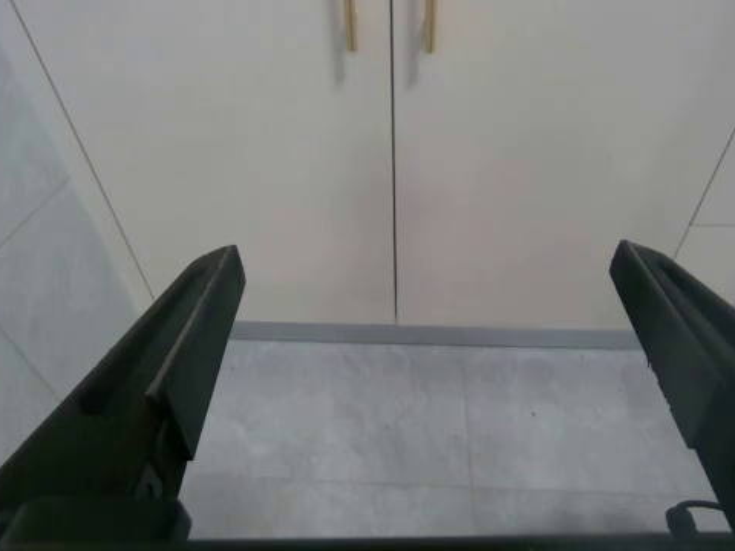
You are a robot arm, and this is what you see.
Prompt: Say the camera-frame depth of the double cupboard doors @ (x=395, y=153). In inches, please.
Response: 25.4

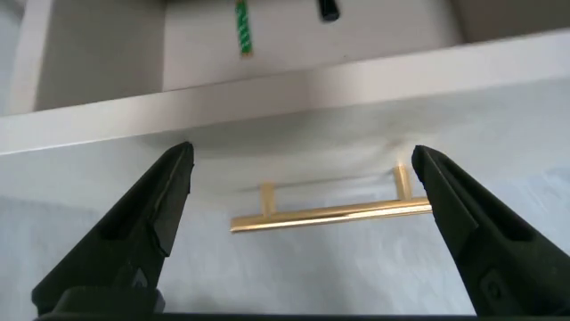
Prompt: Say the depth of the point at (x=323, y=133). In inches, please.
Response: 5.3

